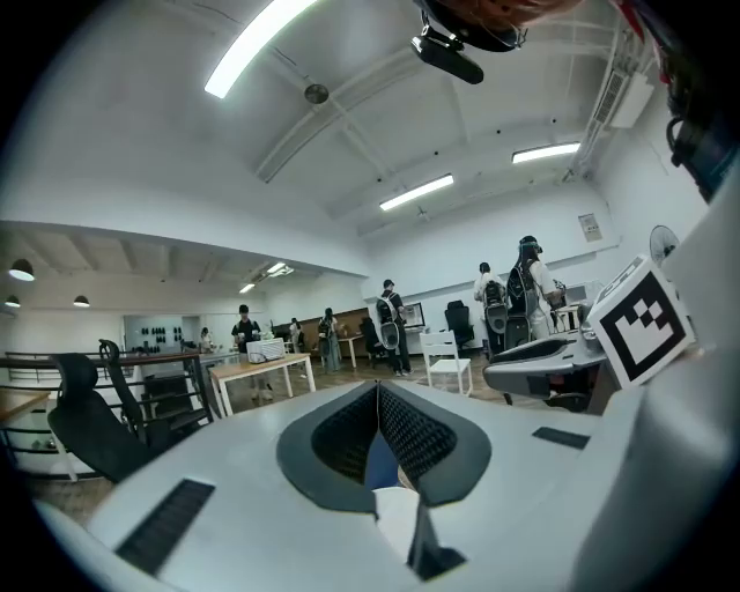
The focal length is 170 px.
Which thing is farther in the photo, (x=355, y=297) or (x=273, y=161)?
(x=355, y=297)

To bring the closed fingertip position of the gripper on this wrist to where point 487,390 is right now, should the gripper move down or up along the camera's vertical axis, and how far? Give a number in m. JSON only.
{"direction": "down", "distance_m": 1.025}

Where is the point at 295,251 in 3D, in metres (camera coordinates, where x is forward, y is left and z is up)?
(2.430, 1.165, 0.657)

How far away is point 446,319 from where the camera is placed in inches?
132.91

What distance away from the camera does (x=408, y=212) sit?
3374 mm

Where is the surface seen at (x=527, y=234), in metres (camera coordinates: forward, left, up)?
(2.601, -2.941, 1.178)

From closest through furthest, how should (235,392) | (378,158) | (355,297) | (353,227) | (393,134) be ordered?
(393,134) < (378,158) < (235,392) < (353,227) < (355,297)

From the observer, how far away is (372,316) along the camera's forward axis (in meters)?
4.315

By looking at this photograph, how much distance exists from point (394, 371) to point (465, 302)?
1.945 meters

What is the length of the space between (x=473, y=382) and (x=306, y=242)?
315.6 cm

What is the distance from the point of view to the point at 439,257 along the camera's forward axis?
3465 mm

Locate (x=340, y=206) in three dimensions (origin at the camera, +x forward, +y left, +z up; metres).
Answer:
(3.190, 0.656, 1.759)

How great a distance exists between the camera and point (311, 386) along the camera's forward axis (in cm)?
211.9

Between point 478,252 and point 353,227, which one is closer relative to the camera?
point 478,252

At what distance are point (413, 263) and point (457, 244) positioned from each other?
100.1 cm

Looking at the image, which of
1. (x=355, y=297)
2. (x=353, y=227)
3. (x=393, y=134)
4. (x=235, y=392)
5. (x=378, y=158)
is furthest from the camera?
(x=355, y=297)

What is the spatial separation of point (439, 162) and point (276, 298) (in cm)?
628.6

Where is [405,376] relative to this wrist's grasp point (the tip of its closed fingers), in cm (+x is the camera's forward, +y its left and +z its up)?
(263.7, -51.6, -130.0)

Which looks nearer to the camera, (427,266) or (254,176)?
(254,176)

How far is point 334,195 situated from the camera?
2.910 m

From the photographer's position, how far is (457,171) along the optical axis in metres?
2.460

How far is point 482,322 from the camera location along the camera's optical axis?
3.075m

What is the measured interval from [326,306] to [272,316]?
2.715 metres

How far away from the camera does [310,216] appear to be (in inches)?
110.33

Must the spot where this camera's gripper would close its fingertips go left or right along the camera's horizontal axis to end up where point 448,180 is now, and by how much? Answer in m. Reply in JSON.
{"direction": "right", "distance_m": 1.025}

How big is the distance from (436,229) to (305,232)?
259.8cm

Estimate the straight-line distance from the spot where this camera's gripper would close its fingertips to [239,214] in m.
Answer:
2.547
